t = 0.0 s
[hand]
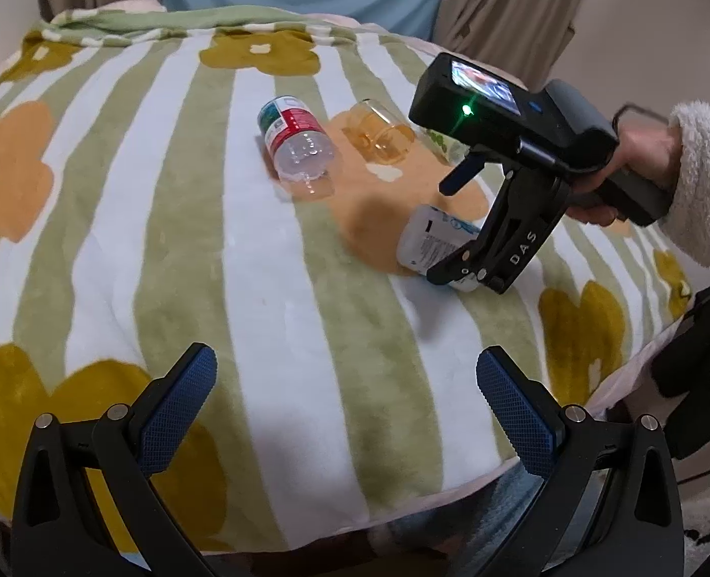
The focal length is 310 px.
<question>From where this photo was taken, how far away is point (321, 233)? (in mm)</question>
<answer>Estimated at 268 mm.</answer>
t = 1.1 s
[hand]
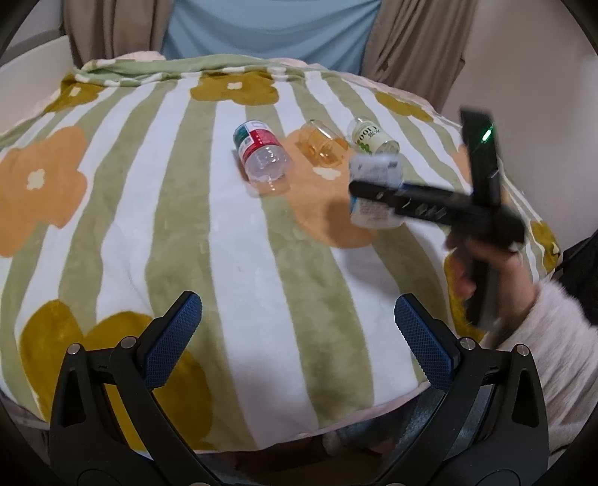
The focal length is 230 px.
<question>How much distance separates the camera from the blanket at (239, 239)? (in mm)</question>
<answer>About 248 mm from the camera.</answer>
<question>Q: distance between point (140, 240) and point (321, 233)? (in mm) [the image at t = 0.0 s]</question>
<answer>roughly 160 mm</answer>
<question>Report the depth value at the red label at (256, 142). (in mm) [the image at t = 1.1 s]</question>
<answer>Depth: 288 mm.</answer>
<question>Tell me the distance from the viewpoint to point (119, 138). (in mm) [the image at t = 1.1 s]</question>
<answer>It's 314 mm away.</answer>
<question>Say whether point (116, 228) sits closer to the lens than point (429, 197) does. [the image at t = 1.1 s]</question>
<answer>No</answer>
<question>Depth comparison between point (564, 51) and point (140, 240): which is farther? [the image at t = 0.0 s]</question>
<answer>Point (564, 51), it's more distant.</answer>
